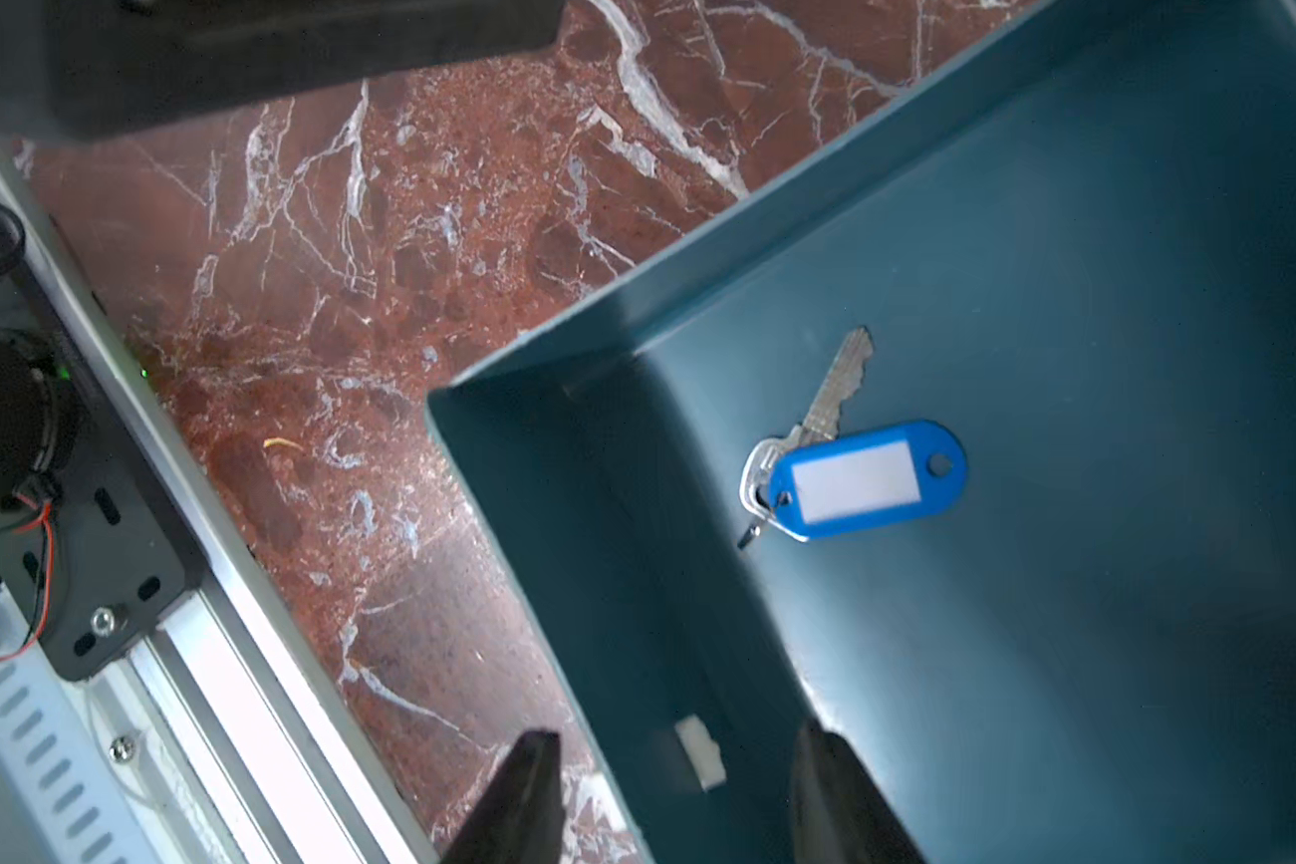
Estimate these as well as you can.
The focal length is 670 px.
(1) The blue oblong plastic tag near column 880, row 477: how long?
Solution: 4.9 centimetres
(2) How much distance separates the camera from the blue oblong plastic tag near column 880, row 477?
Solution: 16.9 centimetres
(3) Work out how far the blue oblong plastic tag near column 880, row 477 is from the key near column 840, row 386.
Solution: 2.4 centimetres
